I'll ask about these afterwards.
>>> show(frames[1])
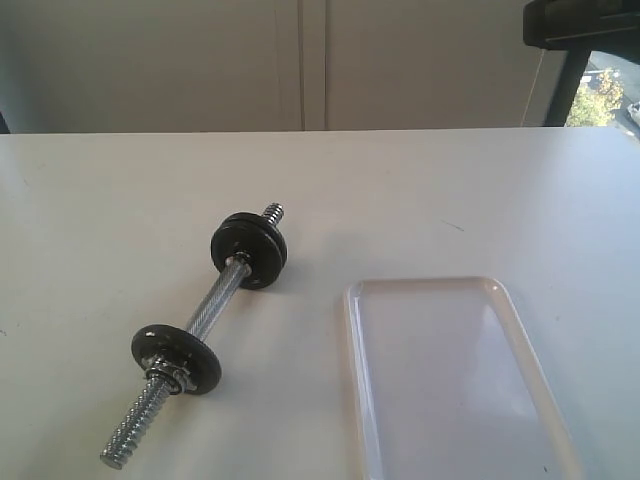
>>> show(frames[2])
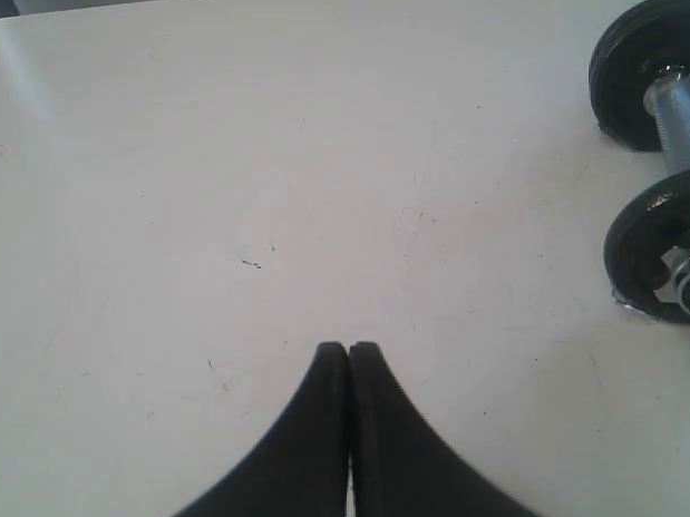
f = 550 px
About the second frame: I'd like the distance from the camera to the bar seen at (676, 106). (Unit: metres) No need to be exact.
0.32 m
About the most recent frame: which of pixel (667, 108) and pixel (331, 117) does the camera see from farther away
pixel (331, 117)
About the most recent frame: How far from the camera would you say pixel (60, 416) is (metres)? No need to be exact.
0.26 m
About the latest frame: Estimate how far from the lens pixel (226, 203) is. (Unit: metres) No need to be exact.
0.36 m
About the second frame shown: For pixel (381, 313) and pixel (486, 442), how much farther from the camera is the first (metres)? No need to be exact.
0.05 m
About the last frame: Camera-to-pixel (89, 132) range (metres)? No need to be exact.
0.44 m
